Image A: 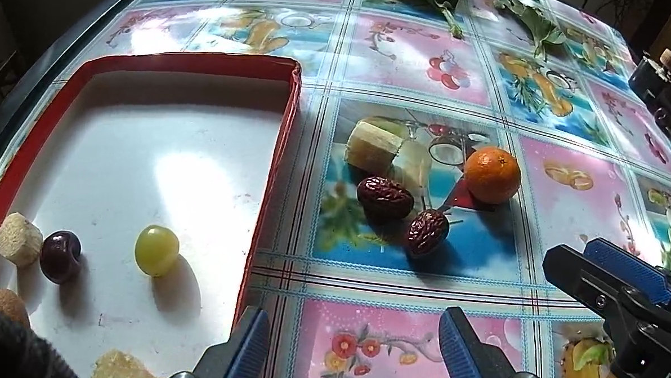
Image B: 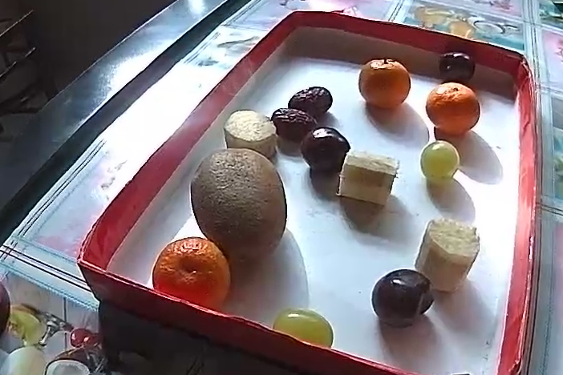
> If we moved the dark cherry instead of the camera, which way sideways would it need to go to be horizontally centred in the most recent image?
left
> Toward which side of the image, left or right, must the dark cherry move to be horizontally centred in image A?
right
